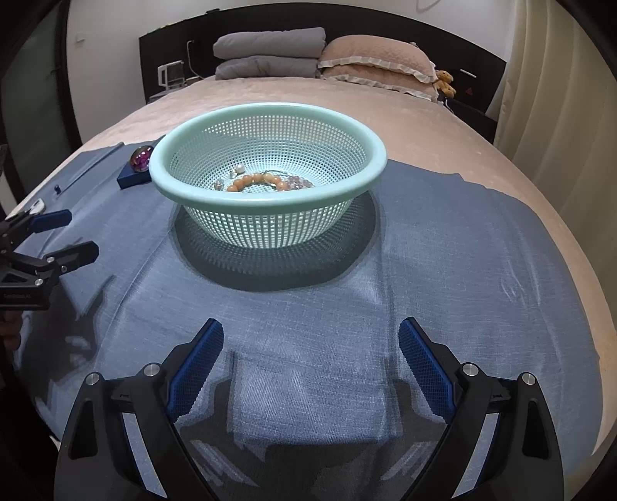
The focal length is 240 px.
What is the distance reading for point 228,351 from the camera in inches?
5.40

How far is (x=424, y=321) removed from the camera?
6.23 inches

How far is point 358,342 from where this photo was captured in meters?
0.148

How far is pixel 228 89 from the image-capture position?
2.353 feet

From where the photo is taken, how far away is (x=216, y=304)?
0.519ft

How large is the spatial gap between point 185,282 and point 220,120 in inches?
7.20

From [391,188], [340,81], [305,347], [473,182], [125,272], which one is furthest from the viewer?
[340,81]

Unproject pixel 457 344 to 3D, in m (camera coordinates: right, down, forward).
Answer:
(0.114, 0.067, 0.144)

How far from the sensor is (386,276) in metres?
0.184

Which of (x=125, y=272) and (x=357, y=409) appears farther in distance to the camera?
(x=125, y=272)

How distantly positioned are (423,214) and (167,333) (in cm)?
26.8

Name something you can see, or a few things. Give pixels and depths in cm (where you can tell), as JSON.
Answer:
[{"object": "bead bracelets", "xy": [266, 181]}, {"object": "mint basket", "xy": [363, 185], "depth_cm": 14.0}]

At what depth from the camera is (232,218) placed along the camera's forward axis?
0.477 feet

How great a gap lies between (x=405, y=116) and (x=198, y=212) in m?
0.648

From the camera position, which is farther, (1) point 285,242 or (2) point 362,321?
(1) point 285,242

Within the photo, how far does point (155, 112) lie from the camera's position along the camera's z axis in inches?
22.40

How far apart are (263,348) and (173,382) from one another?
8.2 centimetres

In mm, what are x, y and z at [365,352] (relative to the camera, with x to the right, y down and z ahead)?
(38, 63, 143)
